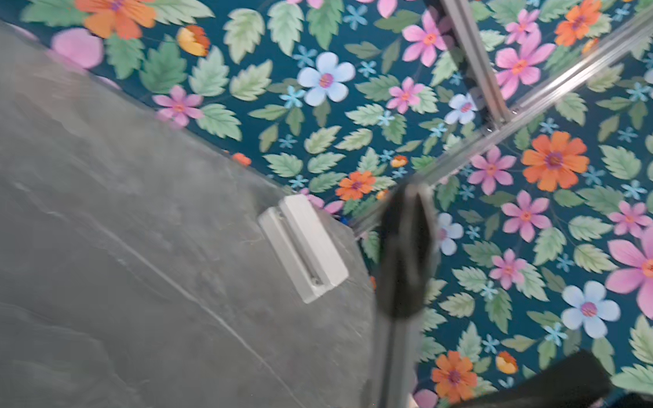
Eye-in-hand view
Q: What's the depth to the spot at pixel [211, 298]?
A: 44.1 cm
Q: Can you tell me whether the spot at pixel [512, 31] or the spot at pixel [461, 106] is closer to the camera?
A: the spot at pixel [512, 31]
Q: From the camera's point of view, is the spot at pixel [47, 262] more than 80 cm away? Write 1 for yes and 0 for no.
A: 0
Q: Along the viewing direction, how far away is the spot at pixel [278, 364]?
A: 46.8 cm
